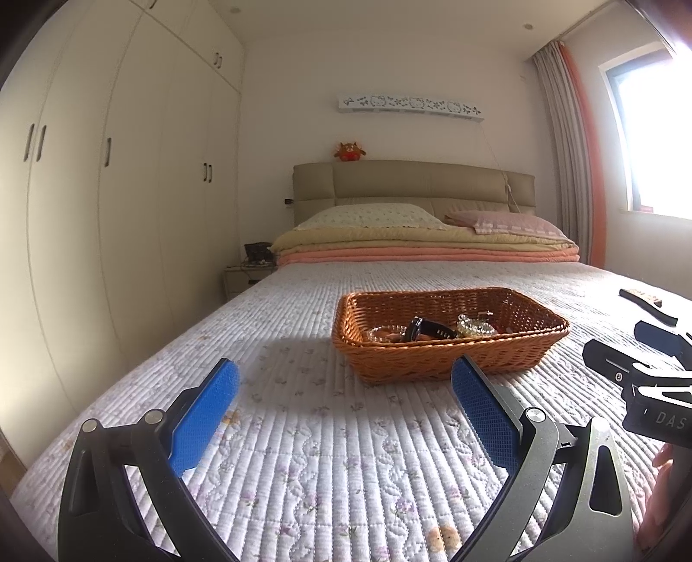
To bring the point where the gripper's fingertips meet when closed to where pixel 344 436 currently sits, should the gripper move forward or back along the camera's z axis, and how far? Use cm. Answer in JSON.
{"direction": "forward", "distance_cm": 7.0}

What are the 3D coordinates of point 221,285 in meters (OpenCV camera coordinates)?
(-0.861, -0.010, 1.698)

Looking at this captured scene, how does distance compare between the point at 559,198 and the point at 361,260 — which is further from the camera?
the point at 559,198

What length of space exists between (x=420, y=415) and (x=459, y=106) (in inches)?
87.63

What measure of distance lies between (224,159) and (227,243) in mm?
632

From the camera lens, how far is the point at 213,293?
1.593 meters

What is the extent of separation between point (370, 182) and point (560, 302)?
4.772 feet

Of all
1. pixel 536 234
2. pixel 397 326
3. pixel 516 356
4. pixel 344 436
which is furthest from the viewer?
pixel 536 234

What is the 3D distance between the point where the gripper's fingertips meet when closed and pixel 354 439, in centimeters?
11.4

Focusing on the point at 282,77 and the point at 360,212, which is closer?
the point at 360,212

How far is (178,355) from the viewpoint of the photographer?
334 millimetres

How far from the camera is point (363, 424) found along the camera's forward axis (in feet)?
0.708

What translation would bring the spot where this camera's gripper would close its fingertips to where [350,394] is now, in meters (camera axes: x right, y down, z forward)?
(0.004, 0.078, 0.132)

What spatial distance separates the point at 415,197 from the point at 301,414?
5.644 feet

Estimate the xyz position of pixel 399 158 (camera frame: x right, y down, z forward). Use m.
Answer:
(0.395, -0.952, 1.794)

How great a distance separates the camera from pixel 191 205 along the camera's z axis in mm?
1320

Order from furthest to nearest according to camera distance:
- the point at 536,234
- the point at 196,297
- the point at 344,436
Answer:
the point at 196,297, the point at 536,234, the point at 344,436

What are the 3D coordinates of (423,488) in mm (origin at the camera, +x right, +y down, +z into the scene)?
(54, 140, 140)

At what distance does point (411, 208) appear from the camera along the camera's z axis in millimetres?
1291

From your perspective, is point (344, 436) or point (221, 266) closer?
point (344, 436)

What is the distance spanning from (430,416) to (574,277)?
1.023 meters

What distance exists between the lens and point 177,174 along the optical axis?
3.752 ft

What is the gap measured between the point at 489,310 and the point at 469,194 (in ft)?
5.241

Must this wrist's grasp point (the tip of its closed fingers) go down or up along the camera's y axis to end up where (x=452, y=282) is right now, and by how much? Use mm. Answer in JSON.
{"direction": "up", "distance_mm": 45}

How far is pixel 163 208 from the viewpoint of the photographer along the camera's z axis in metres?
1.075

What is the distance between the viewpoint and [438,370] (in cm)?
26.3

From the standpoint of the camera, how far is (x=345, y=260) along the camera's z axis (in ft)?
3.907
